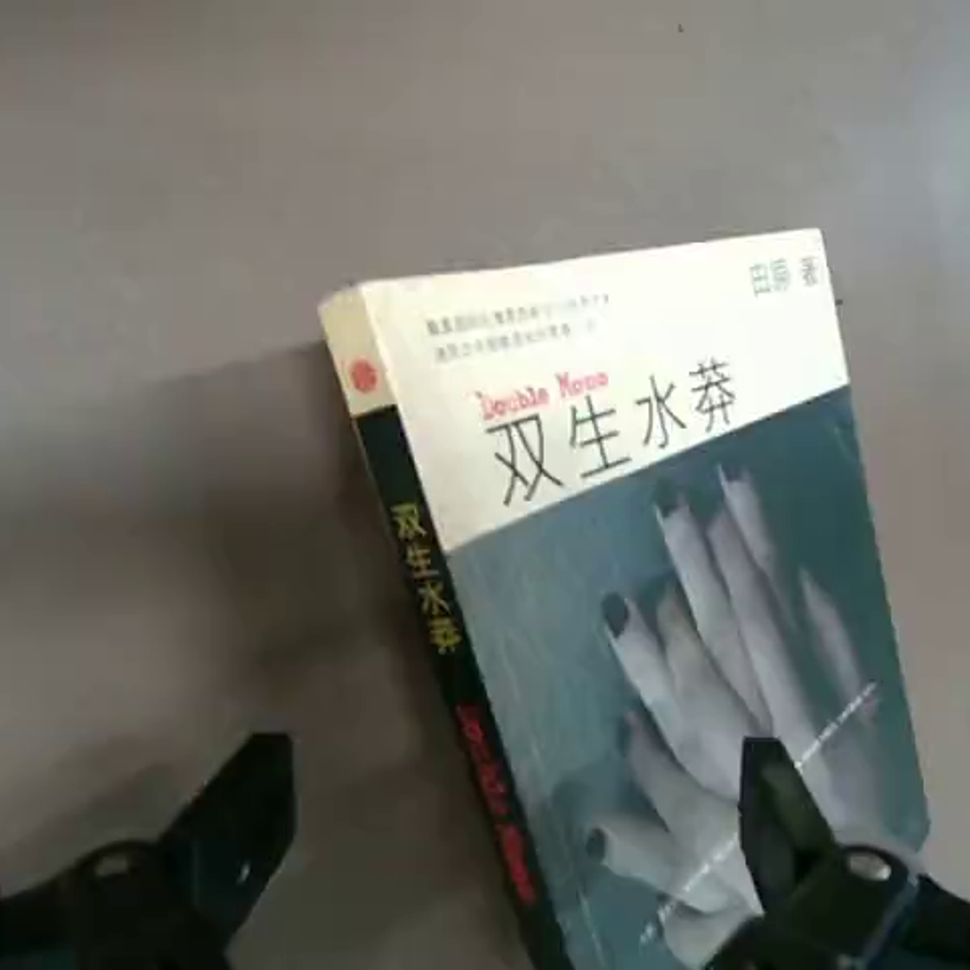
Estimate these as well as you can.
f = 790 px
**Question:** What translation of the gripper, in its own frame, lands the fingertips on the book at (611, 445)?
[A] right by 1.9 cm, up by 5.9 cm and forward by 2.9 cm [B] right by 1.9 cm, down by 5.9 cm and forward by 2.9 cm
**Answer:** A

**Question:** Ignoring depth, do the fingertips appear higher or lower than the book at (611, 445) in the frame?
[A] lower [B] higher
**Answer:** A

